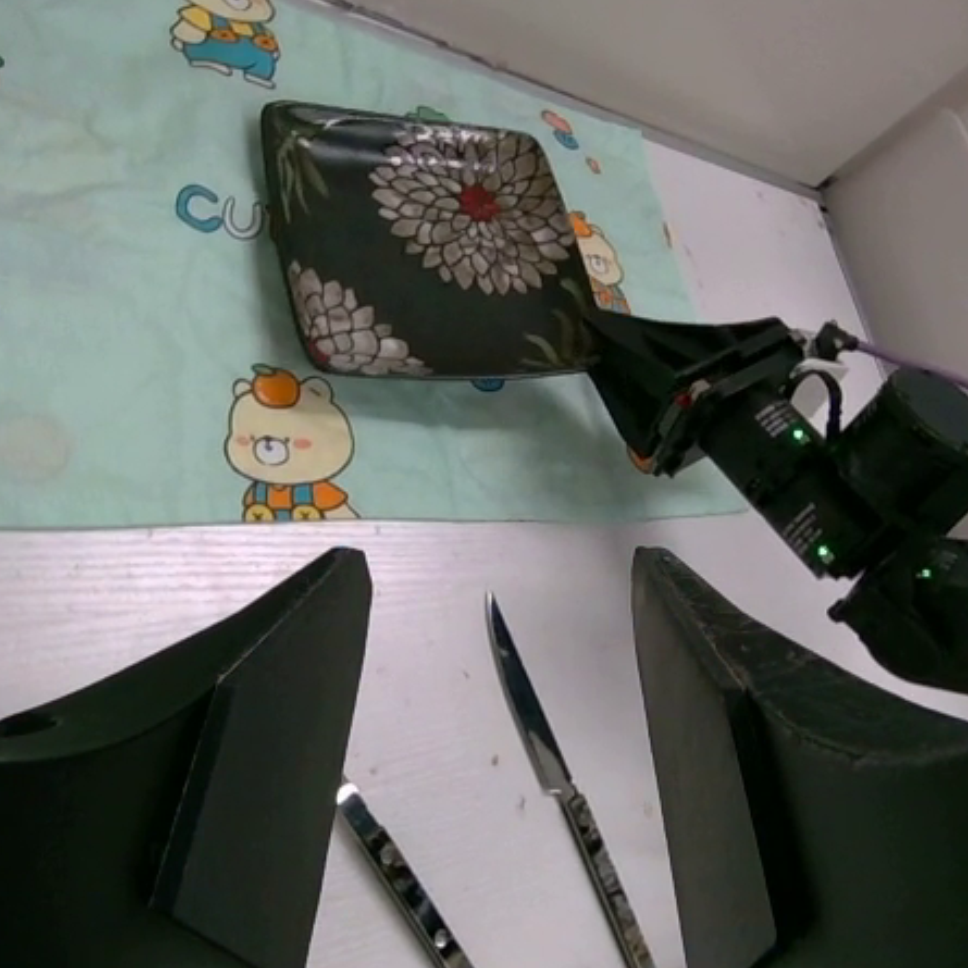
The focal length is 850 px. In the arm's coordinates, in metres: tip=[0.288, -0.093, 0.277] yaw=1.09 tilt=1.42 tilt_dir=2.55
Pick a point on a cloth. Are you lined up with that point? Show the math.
Cloth: pixel (66, 346)
Where the gripper would land, going straight down: (133, 769)
Offset right in the picture: about -0.068 m
Offset up in the picture: about 0.178 m
Picture right, in the arm's axes = (cos(yaw), sin(yaw)) = (cos(1.09), sin(1.09)) = (0.462, 0.887)
Picture up, in the arm's axes = (-sin(yaw), cos(yaw)) = (-0.887, 0.462)
Move = offset right * picture right + offset up * picture up = -0.068 * (0.462, 0.887) + 0.178 * (-0.887, 0.462) = (-0.189, 0.022) m
New position = tip + move = (0.288, -0.093) + (-0.189, 0.022) = (0.099, -0.071) m
Length of the move = sqrt((-0.189)^2 + 0.022^2) = 0.190 m
Lined up (within 0.02 m)? 0.190 >= 0.02, so no
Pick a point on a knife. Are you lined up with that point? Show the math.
Knife: pixel (538, 740)
Where the gripper would land, going straight down: (133, 769)
Offset right in the picture: about 0.202 m
Offset up in the picture: about 0.033 m
Picture right, in the arm's axes = (cos(yaw), sin(yaw)) = (cos(1.09), sin(1.09)) = (0.462, 0.887)
Picture up, in the arm's axes = (-sin(yaw), cos(yaw)) = (-0.887, 0.462)
Move = offset right * picture right + offset up * picture up = 0.202 * (0.462, 0.887) + 0.033 * (-0.887, 0.462) = (0.064, 0.194) m
New position = tip + move = (0.288, -0.093) + (0.064, 0.194) = (0.352, 0.101) m
Length of the move = sqrt(0.064^2 + 0.194^2) = 0.204 m
Lined up (within 0.02 m)? 0.204 >= 0.02, so no
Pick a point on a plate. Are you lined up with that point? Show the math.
Plate: pixel (431, 262)
Where the gripper would land, going straight down: (133, 769)
Offset right in the picture: about 0.098 m
Offset up in the picture: about 0.289 m
Picture right, in the arm's axes = (cos(yaw), sin(yaw)) = (cos(1.09), sin(1.09)) = (0.462, 0.887)
Picture up, in the arm's axes = (-sin(yaw), cos(yaw)) = (-0.887, 0.462)
Move = offset right * picture right + offset up * picture up = 0.098 * (0.462, 0.887) + 0.289 * (-0.887, 0.462) = (-0.211, 0.220) m
New position = tip + move = (0.288, -0.093) + (-0.211, 0.220) = (0.077, 0.127) m
Length of the move = sqrt((-0.211)^2 + 0.220^2) = 0.305 m
Lined up (within 0.02 m)? 0.305 >= 0.02, so no
